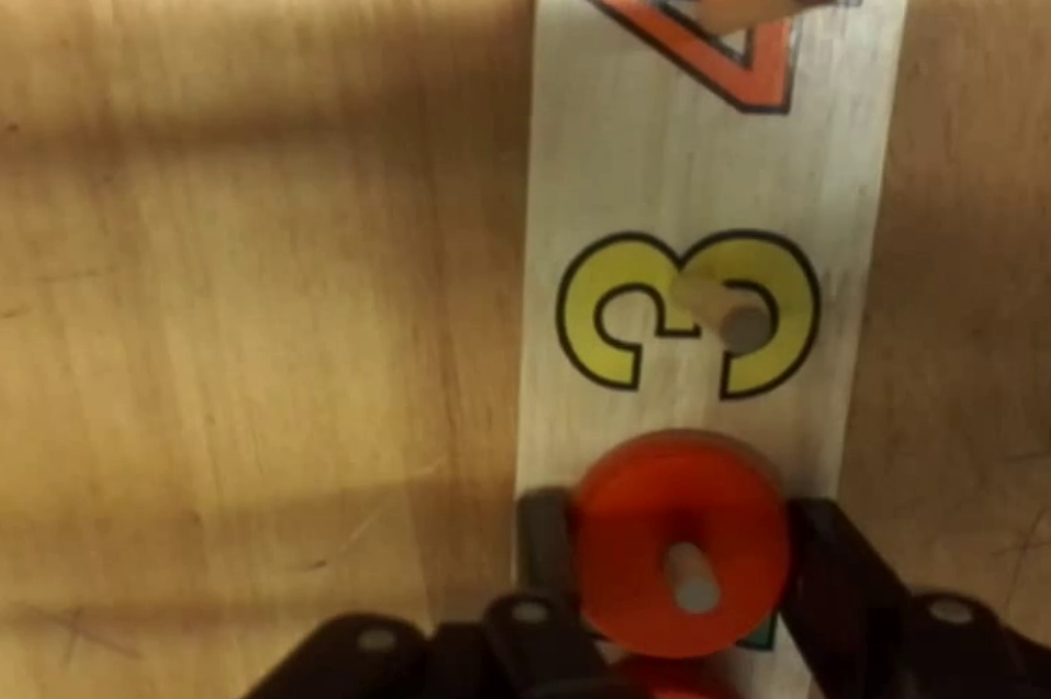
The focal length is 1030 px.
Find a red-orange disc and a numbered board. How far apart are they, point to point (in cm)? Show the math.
Red-orange disc: at (679, 489), depth ≈ 16.8 cm
Numbered board: at (710, 136), depth ≈ 16.3 cm
Difference in the image plane ≈ 5.7 cm
Depth difference = 16.8 - 16.3 = 0.5 cm
Total distance = sqrt(difference in the image plane^2 + depth difference^2) = sqrt(5.7^2 + 0.5^2) = 5.7 cm
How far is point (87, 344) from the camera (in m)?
0.173
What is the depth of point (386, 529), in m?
0.183
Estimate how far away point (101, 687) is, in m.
0.192
